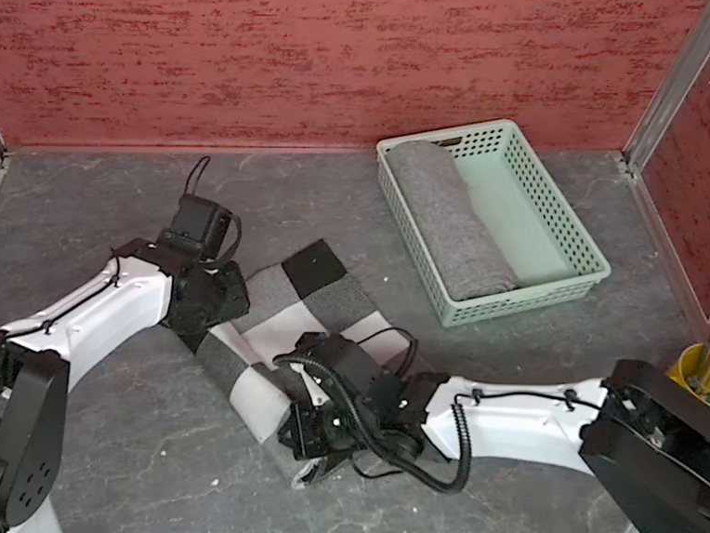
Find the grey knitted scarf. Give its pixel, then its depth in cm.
(431, 177), 108.8 cm
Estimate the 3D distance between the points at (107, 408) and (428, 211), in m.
0.554
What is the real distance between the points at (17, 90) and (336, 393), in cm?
81.4
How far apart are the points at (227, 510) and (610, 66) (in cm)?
91.2
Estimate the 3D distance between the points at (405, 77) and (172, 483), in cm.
72.1
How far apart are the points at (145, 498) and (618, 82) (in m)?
0.991
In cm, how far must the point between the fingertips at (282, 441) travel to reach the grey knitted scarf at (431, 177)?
47.8
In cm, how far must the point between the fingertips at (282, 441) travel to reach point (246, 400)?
7.0
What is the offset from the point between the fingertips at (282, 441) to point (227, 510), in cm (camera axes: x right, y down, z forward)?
-7.0, 7.4, -3.6
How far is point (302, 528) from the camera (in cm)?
82.9
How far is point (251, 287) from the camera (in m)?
1.038
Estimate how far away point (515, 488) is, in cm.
86.5
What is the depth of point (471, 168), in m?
1.201
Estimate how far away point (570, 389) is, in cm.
52.8
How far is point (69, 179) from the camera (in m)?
1.194
